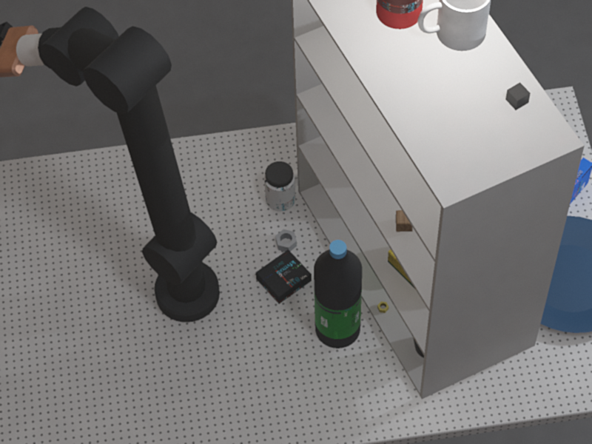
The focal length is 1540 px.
<question>What is the distance between the camera and the point at (154, 305)? Give it in metres. Answer in JSON.</question>
<answer>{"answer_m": 3.01}</answer>
<question>Estimate the camera's range to the block at pixel (402, 222). Give it in metres. Answer in JSON.</question>
<answer>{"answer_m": 2.66}</answer>
<question>What's the straight distance from the mug at pixel (458, 23) over to the box at pixel (283, 276)? Give it in metres. Answer in JSON.</question>
<answer>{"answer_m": 0.78}</answer>
<question>Given the box at pixel (283, 276) and the mug at pixel (458, 23), return the one closer to the camera. Answer in JSON.</question>
<answer>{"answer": "mug"}</answer>
<question>What's the camera depth reading for the jar at pixel (280, 186)? Give it in metres. Answer in JSON.</question>
<answer>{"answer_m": 3.03}</answer>
